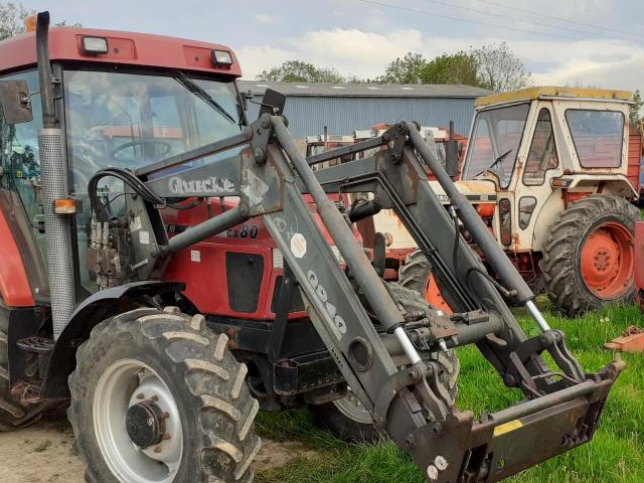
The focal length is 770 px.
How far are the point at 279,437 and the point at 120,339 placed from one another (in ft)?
5.00

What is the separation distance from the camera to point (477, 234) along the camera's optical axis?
12.5 feet

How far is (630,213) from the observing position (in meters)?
8.05

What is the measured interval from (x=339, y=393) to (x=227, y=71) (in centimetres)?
209

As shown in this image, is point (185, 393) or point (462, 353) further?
point (462, 353)

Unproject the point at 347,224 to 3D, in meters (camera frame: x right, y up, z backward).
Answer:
(0.11, 0.07, -3.33)

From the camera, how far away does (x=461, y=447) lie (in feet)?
9.25

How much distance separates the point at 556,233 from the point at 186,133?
14.7ft

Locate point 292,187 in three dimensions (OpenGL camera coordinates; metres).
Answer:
(-0.13, 0.23, -3.39)

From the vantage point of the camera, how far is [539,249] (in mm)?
8071

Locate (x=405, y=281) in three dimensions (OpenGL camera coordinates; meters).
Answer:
(0.73, -0.35, -6.76)

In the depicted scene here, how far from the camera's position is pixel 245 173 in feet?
11.7

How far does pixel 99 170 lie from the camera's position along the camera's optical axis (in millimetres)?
4315

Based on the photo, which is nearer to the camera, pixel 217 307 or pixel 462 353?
pixel 217 307

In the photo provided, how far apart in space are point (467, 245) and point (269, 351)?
113 cm

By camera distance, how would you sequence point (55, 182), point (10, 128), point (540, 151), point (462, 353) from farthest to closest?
point (540, 151)
point (462, 353)
point (10, 128)
point (55, 182)

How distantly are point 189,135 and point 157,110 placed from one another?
23 centimetres

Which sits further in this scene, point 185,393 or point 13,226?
point 13,226

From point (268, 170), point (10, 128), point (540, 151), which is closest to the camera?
point (268, 170)

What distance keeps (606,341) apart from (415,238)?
3088mm

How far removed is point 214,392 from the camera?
10.8 feet

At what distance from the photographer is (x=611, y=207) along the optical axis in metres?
7.93

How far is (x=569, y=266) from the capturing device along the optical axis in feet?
25.1
